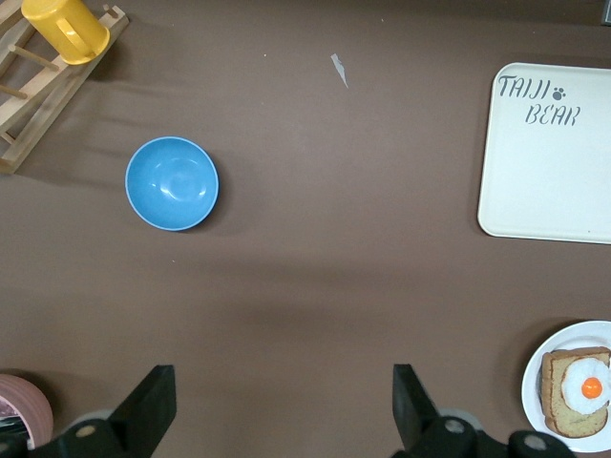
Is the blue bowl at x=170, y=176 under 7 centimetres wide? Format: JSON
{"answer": false}
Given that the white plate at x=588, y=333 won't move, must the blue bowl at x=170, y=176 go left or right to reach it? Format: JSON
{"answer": "right"}
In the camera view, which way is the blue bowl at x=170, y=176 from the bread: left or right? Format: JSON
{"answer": "left"}
